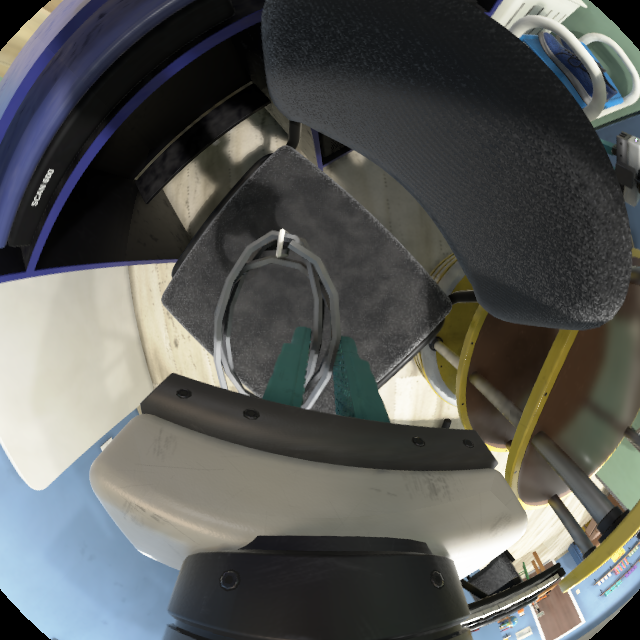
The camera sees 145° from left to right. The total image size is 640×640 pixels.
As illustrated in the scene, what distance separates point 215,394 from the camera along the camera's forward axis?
0.068 meters

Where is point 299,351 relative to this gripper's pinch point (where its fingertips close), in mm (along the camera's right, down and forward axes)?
(-13, -2, -48)

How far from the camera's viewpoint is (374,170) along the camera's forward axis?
2.559ft

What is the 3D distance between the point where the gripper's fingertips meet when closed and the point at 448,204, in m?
0.237

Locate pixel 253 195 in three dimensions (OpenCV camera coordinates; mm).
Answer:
(-115, -216, 390)

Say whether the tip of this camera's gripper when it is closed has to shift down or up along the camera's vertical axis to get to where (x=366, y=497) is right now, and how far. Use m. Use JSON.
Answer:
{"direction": "down", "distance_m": 0.019}

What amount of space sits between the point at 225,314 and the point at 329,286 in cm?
8.9

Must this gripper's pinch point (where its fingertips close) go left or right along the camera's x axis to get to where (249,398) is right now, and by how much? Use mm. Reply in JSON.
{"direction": "left", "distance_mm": 23}

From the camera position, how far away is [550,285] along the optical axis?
178 mm

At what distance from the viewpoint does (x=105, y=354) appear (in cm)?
74.9

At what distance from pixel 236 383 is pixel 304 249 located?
11.5cm

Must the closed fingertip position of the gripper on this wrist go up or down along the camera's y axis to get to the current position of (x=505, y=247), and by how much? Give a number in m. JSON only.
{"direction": "up", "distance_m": 0.100}

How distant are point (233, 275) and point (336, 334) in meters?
0.079

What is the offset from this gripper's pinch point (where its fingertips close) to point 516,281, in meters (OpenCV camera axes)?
(0.226, -0.064, 0.043)

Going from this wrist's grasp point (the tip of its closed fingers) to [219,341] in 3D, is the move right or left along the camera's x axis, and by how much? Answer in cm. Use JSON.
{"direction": "left", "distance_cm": 7.5}

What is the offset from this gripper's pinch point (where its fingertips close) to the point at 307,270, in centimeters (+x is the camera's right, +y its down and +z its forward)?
(-1.0, -5.3, -1.8)

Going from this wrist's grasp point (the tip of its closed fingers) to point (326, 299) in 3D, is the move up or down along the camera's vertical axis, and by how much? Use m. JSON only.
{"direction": "up", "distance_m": 0.034}

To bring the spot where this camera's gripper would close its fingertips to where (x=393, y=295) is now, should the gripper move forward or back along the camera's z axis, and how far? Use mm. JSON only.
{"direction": "forward", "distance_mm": 232}

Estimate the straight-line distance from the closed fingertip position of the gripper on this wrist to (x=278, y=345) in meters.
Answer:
0.275

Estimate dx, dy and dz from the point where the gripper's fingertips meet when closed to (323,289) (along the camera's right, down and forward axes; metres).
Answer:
(0.001, -0.040, -0.014)
